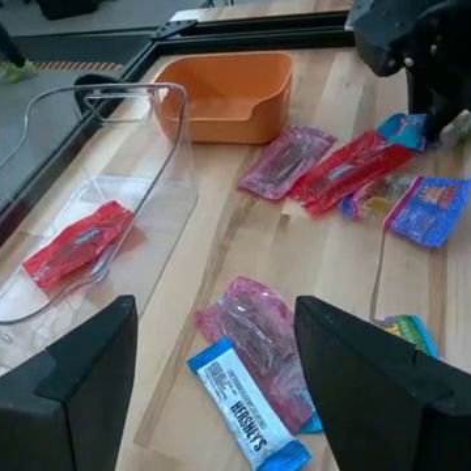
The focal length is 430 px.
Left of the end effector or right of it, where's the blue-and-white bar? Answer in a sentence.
The blue-and-white bar is positioned to the gripper's right.

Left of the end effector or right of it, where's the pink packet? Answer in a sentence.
The pink packet is positioned to the gripper's right.

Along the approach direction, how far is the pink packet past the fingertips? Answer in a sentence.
Looking down the gripper's axis, the fingertips are behind the pink packet by 0.166 m.

